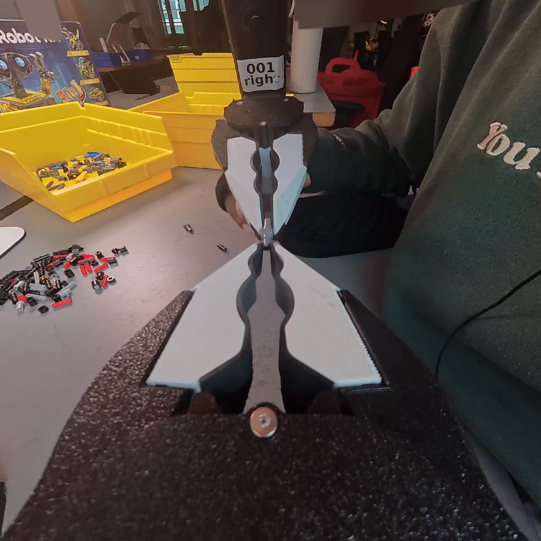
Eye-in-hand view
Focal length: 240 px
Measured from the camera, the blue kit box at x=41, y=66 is 46.4 cm away.
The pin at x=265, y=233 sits 15.6 cm from the camera.
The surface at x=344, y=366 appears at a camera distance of 6.8 cm.
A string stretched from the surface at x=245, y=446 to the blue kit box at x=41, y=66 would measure 74.6 cm.
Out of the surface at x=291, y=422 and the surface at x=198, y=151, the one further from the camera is the surface at x=198, y=151.
